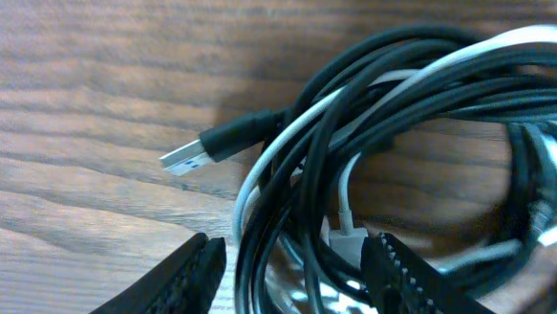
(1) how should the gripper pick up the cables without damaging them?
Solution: grip the bundle gently around the middle and lift slowly, so nothing gets yanked or sharply bent.
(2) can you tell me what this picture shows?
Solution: a tangled bundle of black and white cables lies on a wooden surface, with dark gripper fingers at the bottom edge.
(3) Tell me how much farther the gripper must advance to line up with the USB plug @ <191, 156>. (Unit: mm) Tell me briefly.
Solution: About 29mm along the axis.
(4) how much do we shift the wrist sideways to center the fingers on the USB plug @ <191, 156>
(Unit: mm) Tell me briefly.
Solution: Looks like 37mm to the left.
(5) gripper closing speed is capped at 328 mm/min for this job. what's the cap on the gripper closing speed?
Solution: it's capped at 328 mm/min.
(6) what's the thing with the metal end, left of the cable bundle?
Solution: it's a black usb plug with a bare metal connector.
